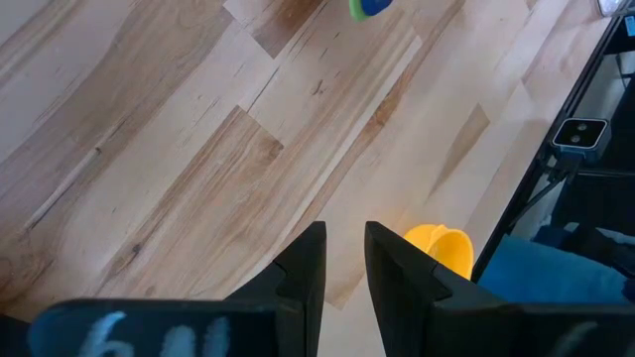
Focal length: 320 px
the spot at (559, 54) depth	39 cm
greater camera distance (the spot at (273, 102), the spot at (102, 65))	the spot at (273, 102)
the spot at (102, 230) range from camera	18 cm
the spot at (188, 70) z-depth	19 cm
distance between the spot at (102, 230) and the spot at (559, 54)	51 cm
